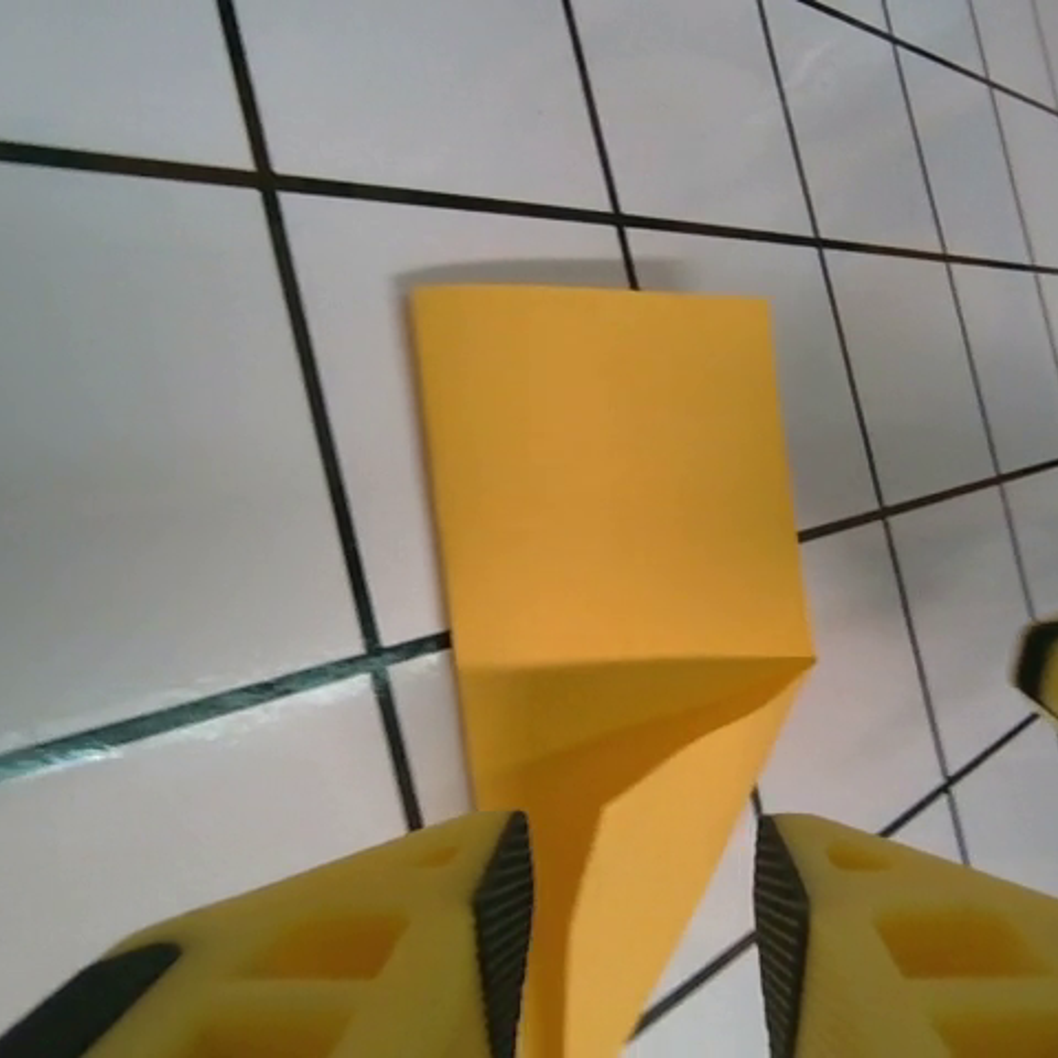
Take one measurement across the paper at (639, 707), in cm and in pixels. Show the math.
Physical size ≈ 15.9 cm
Edge pixels: (586, 292), (671, 950)
Apparent size = sqrt((671 - 586)^2 + (950 - 292)^2) = 663 px
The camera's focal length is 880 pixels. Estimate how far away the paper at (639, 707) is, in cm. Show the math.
Distance = focal length * physical size / apparent size = 880 * 15.9 / 663 = 21.1 cm
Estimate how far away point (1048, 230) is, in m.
0.47
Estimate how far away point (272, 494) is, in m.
0.17
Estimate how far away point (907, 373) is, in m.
0.34
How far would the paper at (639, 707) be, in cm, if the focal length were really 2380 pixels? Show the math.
Distance = focal length * physical size / apparent size = 2380 * 15.9 / 663 = 57.1 cm
